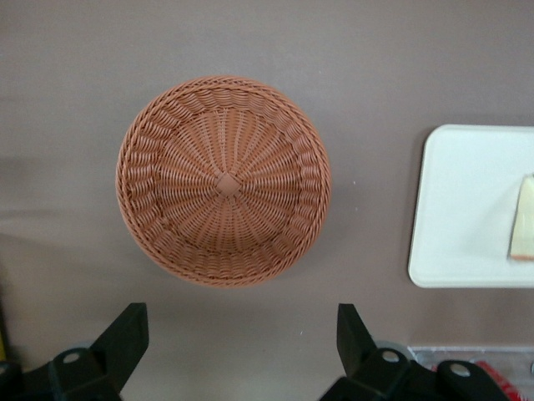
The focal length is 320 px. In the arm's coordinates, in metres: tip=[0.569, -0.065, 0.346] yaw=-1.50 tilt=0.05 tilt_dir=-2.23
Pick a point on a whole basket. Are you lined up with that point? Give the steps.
Whole basket: at (224, 180)
Going straight down, the gripper lands at: (251, 196)
Error right in the picture ≈ -0.040 m
Error up in the picture ≈ 0.024 m
Picture right, in the arm's axes = (cos(yaw), sin(yaw)) = (cos(-1.50), sin(-1.50)) = (0.071, -0.997)
Picture up, in the arm's axes = (-sin(yaw), cos(yaw)) = (0.997, 0.071)
Move = error right · picture right + error up · picture up = -0.040 · (0.071, -0.997) + 0.024 · (0.997, 0.071) = (0.021, 0.042) m
New position = tip + move = (0.569, -0.065) + (0.021, 0.042) = (0.590, -0.023) m
Distance to move = √(0.021² + 0.042²) = 0.047 m
Lined up (within 0.02 m)? 0.047 ≥ 0.02, so no
